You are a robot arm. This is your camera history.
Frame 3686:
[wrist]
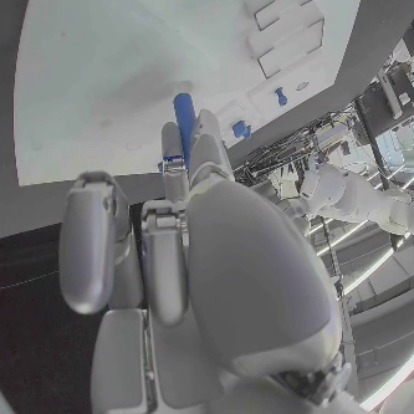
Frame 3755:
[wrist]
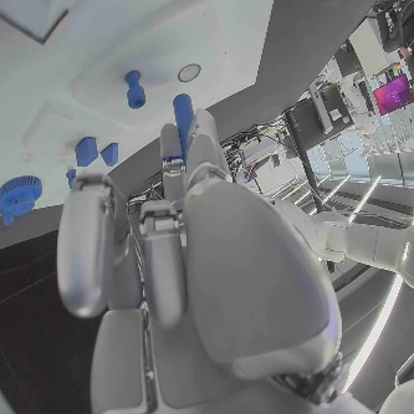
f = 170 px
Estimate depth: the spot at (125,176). About 365 mm.
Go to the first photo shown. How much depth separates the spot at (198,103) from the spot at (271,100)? About 47 mm.
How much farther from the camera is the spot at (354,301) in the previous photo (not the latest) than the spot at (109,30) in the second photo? 2034 mm.
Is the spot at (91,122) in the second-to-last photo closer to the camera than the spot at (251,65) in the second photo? Yep.
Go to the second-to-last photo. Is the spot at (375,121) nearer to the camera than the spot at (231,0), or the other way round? The spot at (231,0).
